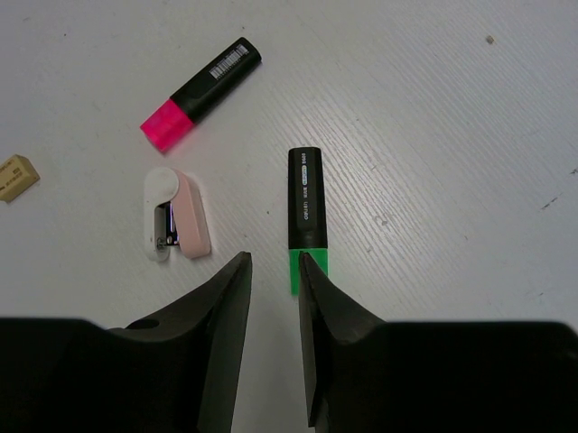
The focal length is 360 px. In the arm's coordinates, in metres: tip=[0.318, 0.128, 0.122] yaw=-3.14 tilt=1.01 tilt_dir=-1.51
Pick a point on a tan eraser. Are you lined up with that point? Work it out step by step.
Tan eraser: pixel (19, 175)
Going straight down, the gripper lands at: (292, 263)
Error right in the picture ≈ -0.214 m
Error up in the picture ≈ 0.065 m
Picture right, in the arm's axes = (cos(yaw), sin(yaw)) = (cos(-3.14), sin(-3.14)) = (-1.000, -0.002)
Picture up, in the arm's axes = (-sin(yaw), cos(yaw)) = (0.002, -1.000)
Move = error right × picture right + error up × picture up = -0.214 × (-1.000, -0.002) + 0.065 × (0.002, -1.000) = (0.214, -0.065) m
Target = tip + move = (0.318, 0.128) + (0.214, -0.065) = (0.532, 0.063) m
Length of the move = √(0.214² + (-0.065)²) = 0.224 m
Lined up (within 0.02 m)? 0.224 ≥ 0.02, so no
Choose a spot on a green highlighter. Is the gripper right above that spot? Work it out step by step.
Green highlighter: pixel (308, 225)
Going straight down, the gripper lands at: (292, 263)
Error right in the picture ≈ 0.011 m
Error up in the picture ≈ 0.026 m
Picture right, in the arm's axes = (cos(yaw), sin(yaw)) = (cos(-3.14), sin(-3.14)) = (-1.000, -0.002)
Picture up, in the arm's axes = (-sin(yaw), cos(yaw)) = (0.002, -1.000)
Move = error right × picture right + error up × picture up = 0.011 × (-1.000, -0.002) + 0.026 × (0.002, -1.000) = (-0.011, -0.026) m
Target = tip + move = (0.318, 0.128) + (-0.011, -0.026) = (0.307, 0.102) m
Length of the move = √((-0.011)² + (-0.026)²) = 0.028 m
Lined up (within 0.02 m)? 0.028 ≥ 0.02, so no
